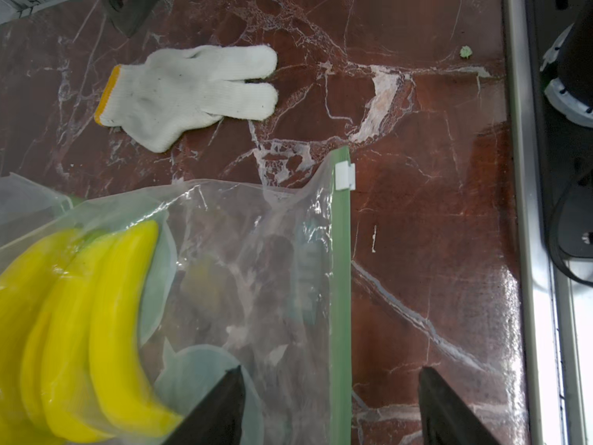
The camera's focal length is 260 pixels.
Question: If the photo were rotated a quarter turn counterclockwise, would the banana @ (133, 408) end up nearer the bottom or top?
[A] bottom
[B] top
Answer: [A]

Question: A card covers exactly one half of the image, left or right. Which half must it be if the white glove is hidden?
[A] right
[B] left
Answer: [B]

